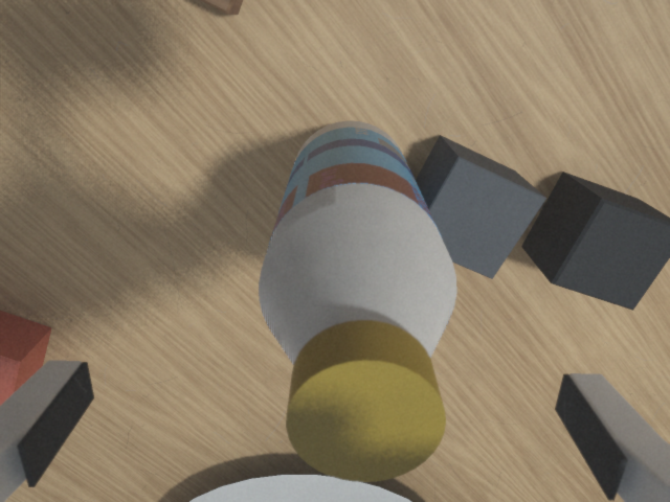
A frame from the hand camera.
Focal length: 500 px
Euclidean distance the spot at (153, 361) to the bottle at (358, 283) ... 213 millimetres
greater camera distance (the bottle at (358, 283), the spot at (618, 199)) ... The spot at (618, 199)
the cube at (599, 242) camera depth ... 206 millimetres
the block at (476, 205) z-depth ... 200 millimetres
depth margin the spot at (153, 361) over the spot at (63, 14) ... 75 millimetres
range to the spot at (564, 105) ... 223 millimetres
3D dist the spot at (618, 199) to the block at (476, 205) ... 65 millimetres
